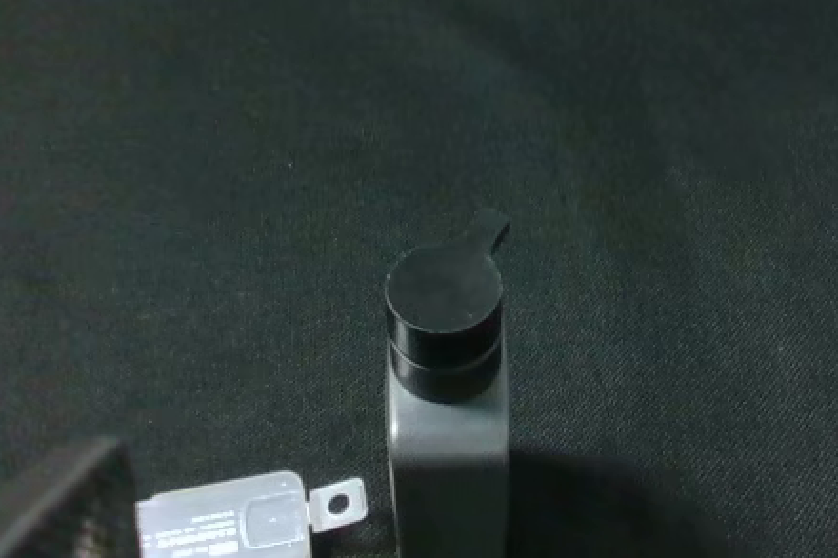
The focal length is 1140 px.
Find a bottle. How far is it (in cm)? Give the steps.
Pixel: (448, 374)
Endpoints: (387, 407), (507, 407)
Span in pixels = 507 - 387 = 120 px
Physical span ≈ 3.3 cm
Depth = focal length × physical span / span in pixels = 1140 × 3.3 / 120 = 31.4 cm
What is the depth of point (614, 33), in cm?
59.1
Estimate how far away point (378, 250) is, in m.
0.486
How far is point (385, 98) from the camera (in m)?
0.552
